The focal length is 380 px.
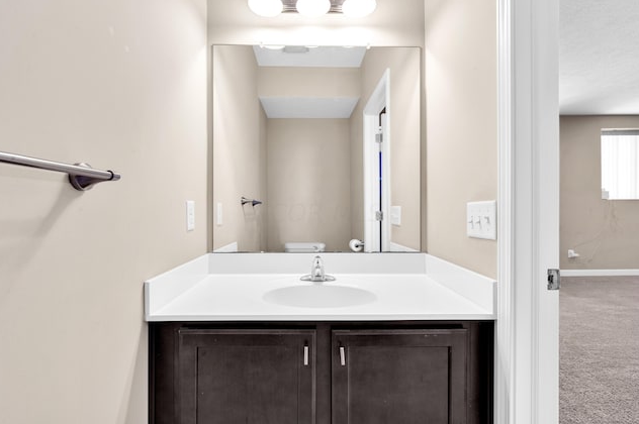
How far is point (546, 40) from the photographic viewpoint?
3.39ft

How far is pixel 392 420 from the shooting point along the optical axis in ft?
3.67

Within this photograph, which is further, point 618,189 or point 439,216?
point 618,189

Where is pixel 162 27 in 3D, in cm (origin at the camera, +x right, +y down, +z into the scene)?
(-50, -58, 121)

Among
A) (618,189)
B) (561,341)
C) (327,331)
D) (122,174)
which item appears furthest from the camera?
(618,189)

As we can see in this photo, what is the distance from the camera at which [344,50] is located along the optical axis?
5.82 ft

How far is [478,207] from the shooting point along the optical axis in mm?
1206

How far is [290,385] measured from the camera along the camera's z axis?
1.12 metres

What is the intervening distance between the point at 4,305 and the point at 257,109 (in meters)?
1.40

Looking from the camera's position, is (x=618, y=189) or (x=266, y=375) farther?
(x=618, y=189)

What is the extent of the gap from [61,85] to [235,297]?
0.83 m

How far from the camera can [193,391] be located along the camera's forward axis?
3.67 feet

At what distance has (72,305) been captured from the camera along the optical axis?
76 centimetres

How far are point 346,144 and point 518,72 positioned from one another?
35.8 inches

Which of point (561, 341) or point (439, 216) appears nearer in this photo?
point (439, 216)

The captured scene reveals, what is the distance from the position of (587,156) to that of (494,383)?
235 inches

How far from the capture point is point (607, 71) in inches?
156

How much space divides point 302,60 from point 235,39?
1.05 ft

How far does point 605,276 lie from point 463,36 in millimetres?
6002

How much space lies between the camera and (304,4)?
170 cm

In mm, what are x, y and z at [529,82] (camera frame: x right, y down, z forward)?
(567, -351, 1037)

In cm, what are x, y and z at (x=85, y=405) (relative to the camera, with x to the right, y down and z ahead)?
(-49, 41, 80)

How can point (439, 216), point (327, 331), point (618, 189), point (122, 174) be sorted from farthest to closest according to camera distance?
point (618, 189), point (439, 216), point (327, 331), point (122, 174)
